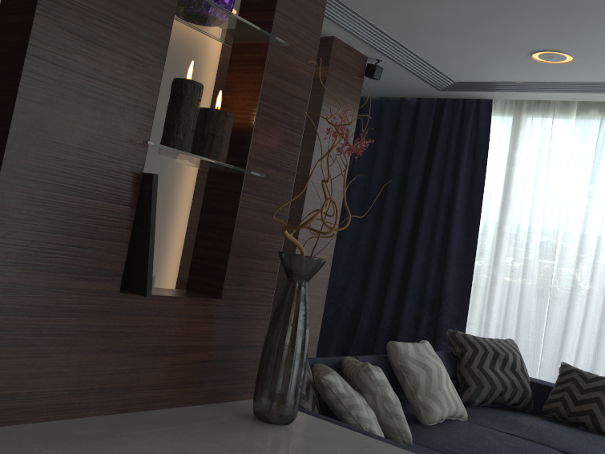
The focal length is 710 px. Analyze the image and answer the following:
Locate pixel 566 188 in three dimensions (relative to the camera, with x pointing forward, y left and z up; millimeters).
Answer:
(5451, -2016, 301)

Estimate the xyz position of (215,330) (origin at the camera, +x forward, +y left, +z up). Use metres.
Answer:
(1.49, 0.18, -0.22)

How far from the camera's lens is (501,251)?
18.6 ft

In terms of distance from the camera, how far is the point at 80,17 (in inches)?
44.3

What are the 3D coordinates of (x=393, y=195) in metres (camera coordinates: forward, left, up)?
(6.19, -0.80, 0.28)

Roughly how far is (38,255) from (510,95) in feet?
16.4

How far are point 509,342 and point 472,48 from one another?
6.46 ft

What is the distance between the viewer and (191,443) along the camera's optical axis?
48.0 inches

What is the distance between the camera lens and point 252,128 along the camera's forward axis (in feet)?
4.94

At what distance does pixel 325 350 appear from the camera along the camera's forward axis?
6.46 metres

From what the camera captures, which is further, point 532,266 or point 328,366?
point 532,266

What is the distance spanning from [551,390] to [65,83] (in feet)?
14.1

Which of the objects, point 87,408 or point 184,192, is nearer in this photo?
point 87,408

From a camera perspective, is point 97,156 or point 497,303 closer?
point 97,156

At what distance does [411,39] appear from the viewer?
4.56m

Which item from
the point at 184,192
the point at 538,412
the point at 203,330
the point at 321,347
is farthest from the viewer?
the point at 321,347

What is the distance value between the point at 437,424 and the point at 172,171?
2.69m

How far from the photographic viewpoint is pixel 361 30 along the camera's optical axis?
455cm

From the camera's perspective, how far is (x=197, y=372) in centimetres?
147

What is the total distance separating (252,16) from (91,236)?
64 centimetres

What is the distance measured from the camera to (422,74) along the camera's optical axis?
5.36m

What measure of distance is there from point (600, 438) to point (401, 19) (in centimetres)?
269

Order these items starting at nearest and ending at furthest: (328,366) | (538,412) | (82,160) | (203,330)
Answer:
(82,160) → (203,330) → (328,366) → (538,412)
